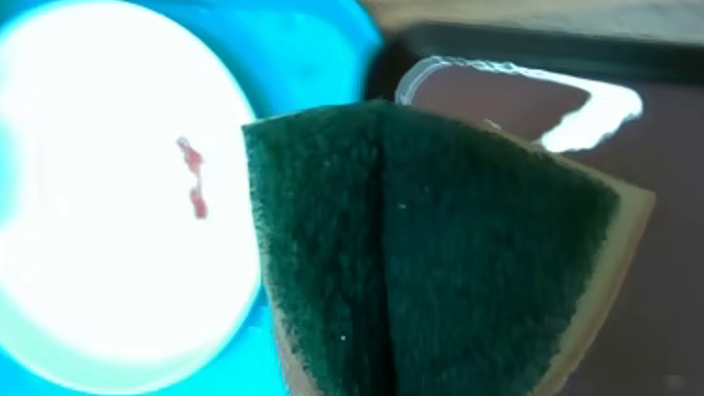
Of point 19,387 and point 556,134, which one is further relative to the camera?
point 19,387

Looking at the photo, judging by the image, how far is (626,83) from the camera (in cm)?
24.0

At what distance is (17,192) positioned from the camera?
33.7 cm

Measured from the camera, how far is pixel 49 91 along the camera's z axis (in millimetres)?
327

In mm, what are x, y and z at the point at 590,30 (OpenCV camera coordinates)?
(99, -69, 248)

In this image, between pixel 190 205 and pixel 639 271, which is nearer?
pixel 639 271

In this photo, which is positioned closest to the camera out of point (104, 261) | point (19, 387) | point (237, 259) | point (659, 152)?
point (659, 152)

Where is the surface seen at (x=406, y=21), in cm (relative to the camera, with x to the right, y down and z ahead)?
(2.5, -7.8, 27.2)

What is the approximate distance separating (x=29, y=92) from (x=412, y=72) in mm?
205

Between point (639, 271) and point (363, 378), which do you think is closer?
point (363, 378)

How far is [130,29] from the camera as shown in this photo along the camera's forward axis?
30.6cm

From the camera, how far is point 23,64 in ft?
1.082

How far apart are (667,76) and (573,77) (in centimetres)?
3.6

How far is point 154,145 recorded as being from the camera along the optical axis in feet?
1.006

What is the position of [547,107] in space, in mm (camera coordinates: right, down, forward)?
(82, -37, 251)

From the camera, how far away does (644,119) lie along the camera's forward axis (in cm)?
23.9

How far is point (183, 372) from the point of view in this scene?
0.991 ft

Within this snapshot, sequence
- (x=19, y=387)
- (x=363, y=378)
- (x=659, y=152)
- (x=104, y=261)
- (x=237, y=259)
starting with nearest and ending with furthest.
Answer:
(x=363, y=378) → (x=659, y=152) → (x=237, y=259) → (x=104, y=261) → (x=19, y=387)

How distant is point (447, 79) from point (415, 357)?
7.88 inches

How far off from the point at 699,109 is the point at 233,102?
0.199 m

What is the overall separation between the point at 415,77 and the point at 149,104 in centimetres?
13.2

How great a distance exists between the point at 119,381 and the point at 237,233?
0.103 metres

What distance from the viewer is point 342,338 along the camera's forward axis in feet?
0.265
